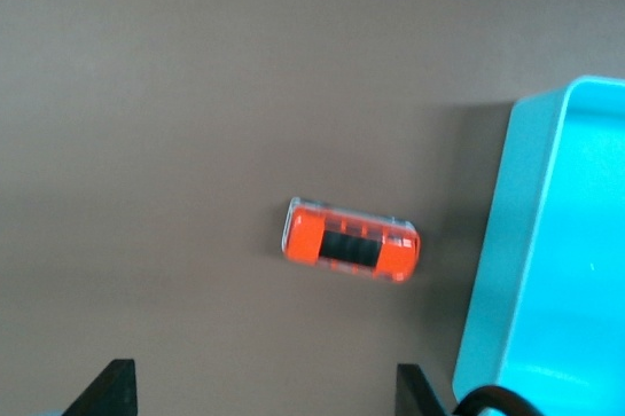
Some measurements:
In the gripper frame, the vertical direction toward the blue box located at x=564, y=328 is down.
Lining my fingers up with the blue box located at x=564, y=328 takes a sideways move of 0.283 m right.
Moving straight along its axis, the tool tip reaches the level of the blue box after 0.270 m.
